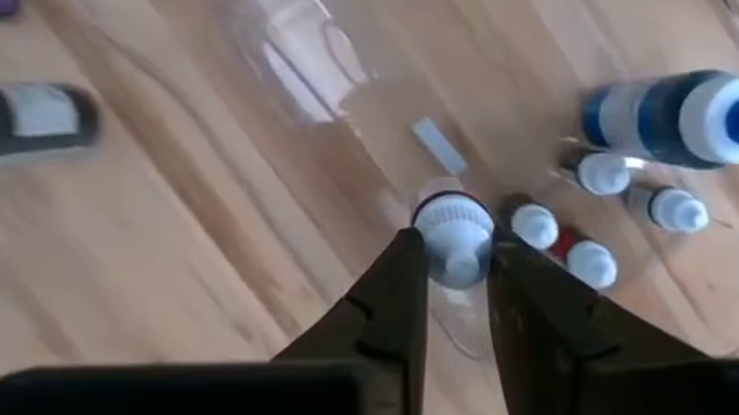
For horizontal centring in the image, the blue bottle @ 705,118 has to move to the left.
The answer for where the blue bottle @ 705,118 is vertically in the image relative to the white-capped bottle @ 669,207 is up.
